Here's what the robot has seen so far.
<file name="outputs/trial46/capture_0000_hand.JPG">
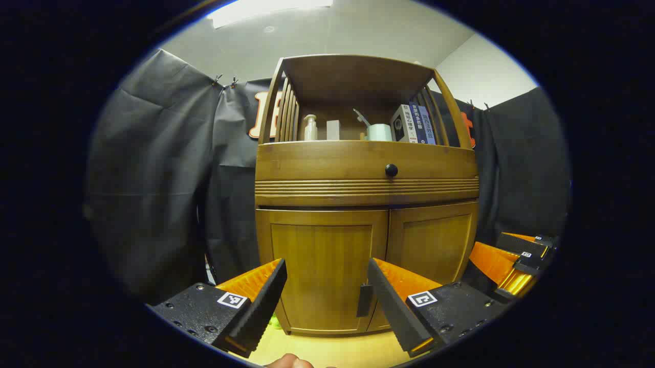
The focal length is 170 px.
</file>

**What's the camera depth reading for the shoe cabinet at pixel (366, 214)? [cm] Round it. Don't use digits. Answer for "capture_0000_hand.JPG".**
thirty centimetres

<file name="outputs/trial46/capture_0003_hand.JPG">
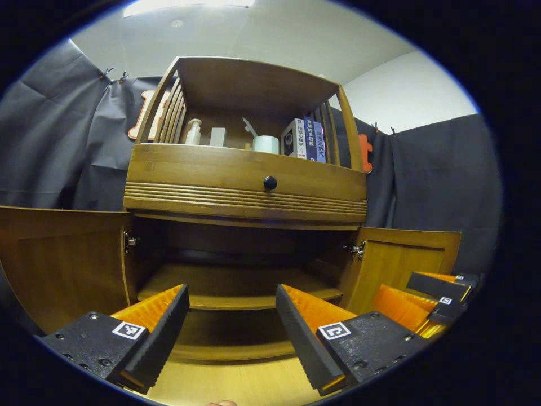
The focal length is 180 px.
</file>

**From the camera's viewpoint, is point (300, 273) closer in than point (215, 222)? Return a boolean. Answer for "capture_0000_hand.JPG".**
true

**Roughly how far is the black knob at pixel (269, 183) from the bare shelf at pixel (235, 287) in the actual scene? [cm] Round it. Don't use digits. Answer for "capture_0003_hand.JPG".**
thirty-one centimetres

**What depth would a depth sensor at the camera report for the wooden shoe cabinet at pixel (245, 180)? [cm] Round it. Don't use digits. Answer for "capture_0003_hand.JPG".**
thirty-two centimetres

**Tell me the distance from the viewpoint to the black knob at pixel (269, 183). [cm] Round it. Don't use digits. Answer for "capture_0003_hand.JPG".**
thirty-two centimetres

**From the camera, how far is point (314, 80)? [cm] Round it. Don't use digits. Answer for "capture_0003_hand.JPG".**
forty-eight centimetres

